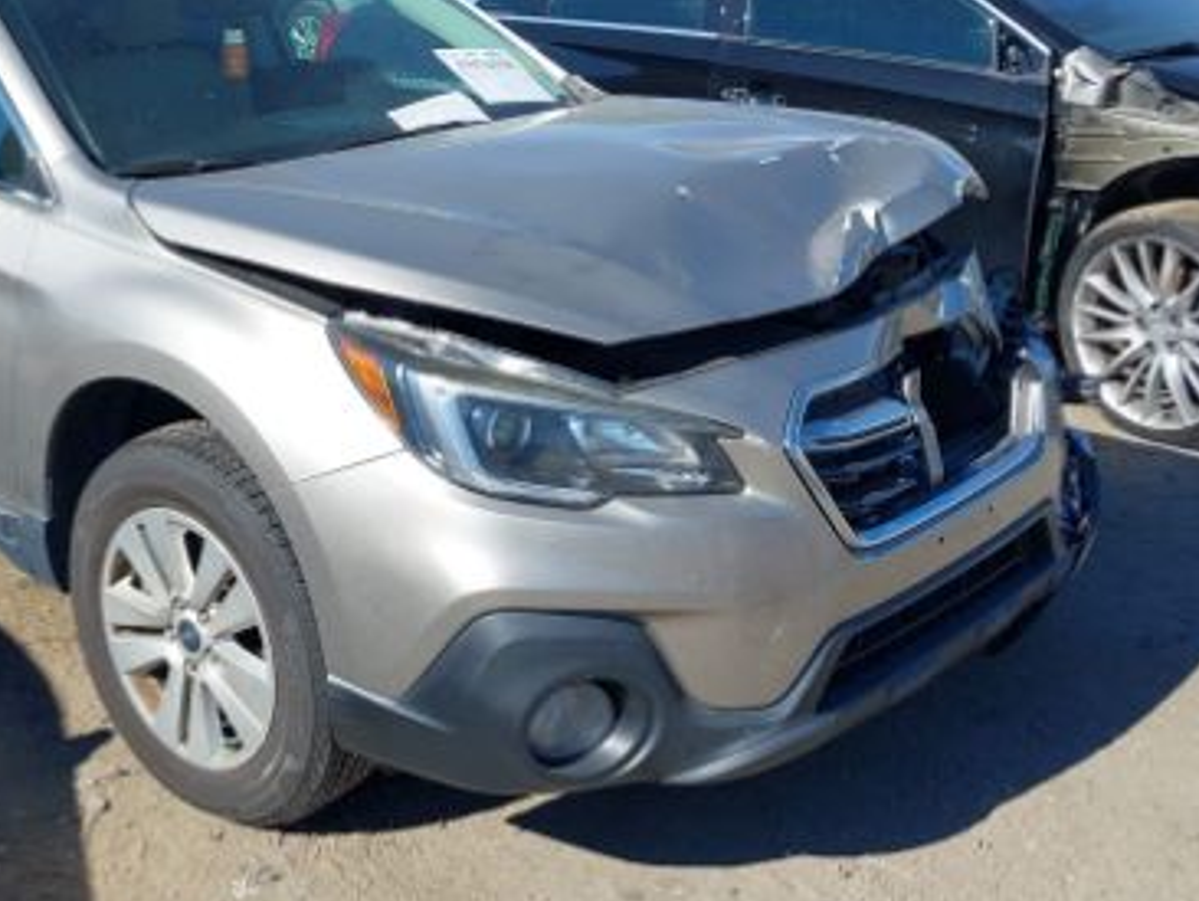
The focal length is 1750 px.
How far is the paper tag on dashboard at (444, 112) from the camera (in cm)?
411.7
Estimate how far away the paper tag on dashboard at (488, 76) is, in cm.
438.7
